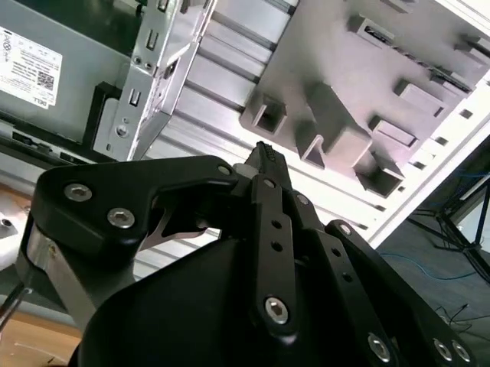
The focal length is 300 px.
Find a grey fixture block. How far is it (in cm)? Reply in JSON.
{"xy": [407, 91], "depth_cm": 33.1}
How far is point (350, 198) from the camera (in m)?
0.430
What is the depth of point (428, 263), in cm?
161.0
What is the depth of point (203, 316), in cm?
6.4
